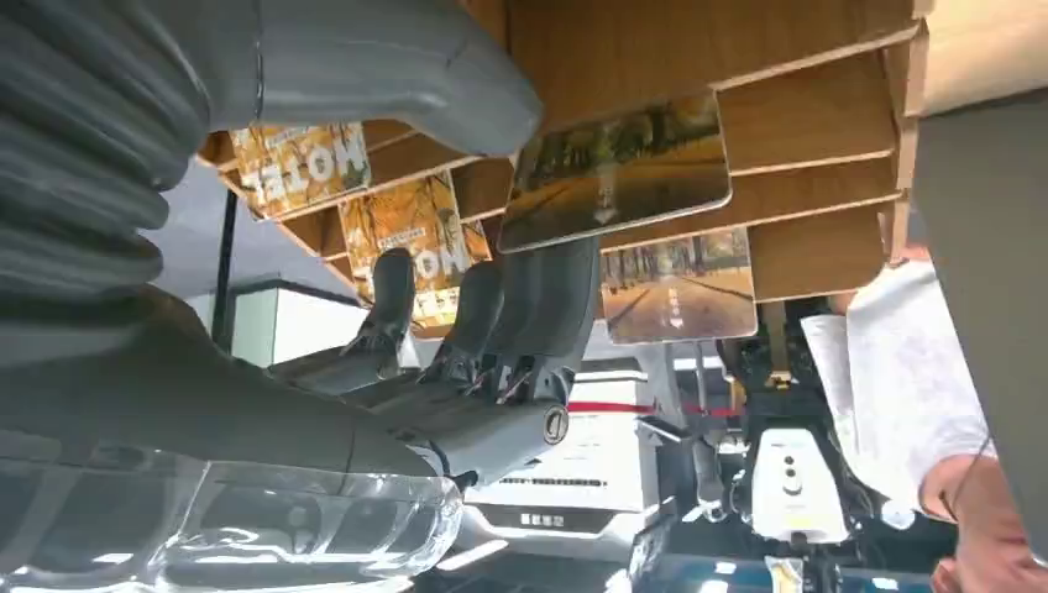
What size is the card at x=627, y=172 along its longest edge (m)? 0.057
